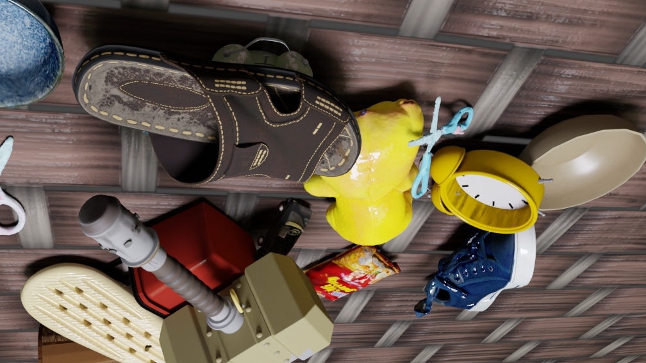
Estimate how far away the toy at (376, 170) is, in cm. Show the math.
Edges: (374, 104), (374, 245)
Actual size across the line of sight ~ 15.8 cm
Size in pixels = 245 - 104 = 141 px
Focal length ~ 590 px
Distance = focal length * actual size / size in pixels = 590 * 15.8 / 141 = 66.1 cm
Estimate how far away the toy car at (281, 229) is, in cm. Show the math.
Edges: (292, 198), (257, 259)
Actual size across the line of sight ~ 9.1 cm
Size in pixels = sqrt((292 - 257)**2 + (259 - 198)**2) = 70 px
Distance = focal length * actual size / size in pixels = 590 * 9.1 / 70 = 76.7 cm
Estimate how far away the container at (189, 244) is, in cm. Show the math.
Edges: (132, 290), (247, 232)
Actual size across the line of sight ~ 16.8 cm
Size in pixels = sqrt((247 - 132)**2 + (290 - 232)**2) = 129 px
Distance = focal length * actual size / size in pixels = 590 * 16.8 / 129 = 76.8 cm
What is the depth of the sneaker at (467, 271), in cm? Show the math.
Edges: (416, 315), (534, 227)
Actual size across the line of sight ~ 21.2 cm
Size in pixels = sqrt((534 - 416)**2 + (315 - 227)**2) = 147 px
Distance = focal length * actual size / size in pixels = 590 * 21.2 / 147 = 85.1 cm
